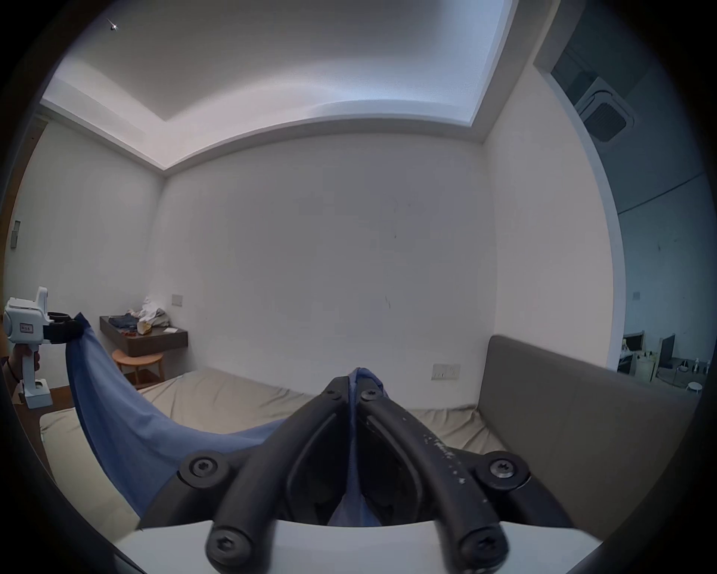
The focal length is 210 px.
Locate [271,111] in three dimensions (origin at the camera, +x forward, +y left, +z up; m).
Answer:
(1.325, 0.758, 1.528)

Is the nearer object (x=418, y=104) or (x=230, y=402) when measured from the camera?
(x=230, y=402)

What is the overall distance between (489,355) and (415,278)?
0.64 metres

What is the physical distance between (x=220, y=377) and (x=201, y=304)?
0.60 meters

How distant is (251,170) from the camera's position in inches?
55.50

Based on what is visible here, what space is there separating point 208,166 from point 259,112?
28.02 inches

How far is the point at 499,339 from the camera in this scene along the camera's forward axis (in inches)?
38.53

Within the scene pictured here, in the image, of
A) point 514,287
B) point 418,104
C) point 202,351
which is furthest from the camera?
point 202,351

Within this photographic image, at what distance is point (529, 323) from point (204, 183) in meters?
2.62

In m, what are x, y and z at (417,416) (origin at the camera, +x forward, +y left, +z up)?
(1.050, -0.340, -0.743)

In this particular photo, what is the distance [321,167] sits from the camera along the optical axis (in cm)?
132.4

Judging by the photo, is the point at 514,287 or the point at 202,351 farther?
the point at 202,351

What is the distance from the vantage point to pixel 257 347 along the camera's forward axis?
131.1 cm

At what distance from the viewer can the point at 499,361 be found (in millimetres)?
925

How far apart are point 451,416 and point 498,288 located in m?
0.81

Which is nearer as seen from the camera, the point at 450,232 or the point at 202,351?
the point at 450,232

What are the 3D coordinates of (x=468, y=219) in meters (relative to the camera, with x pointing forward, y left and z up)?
(1.163, -0.684, 0.421)

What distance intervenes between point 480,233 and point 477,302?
431 mm

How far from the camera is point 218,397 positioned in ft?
3.19

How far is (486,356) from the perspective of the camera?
1096 mm

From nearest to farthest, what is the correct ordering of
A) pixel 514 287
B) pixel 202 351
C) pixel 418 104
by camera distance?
pixel 514 287 → pixel 418 104 → pixel 202 351

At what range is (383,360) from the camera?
119.7 cm

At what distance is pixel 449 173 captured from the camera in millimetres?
1193
